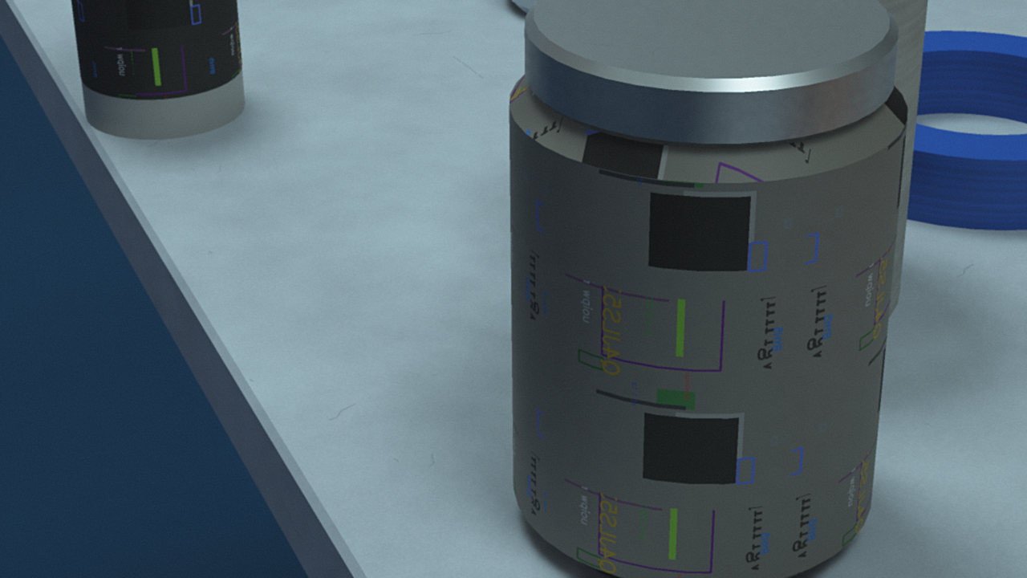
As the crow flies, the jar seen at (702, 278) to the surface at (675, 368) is 0.022 meters.
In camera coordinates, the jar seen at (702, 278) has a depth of 0.387 meters.
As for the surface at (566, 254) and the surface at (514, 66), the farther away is the surface at (514, 66).
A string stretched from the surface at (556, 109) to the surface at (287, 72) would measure 0.346 meters.
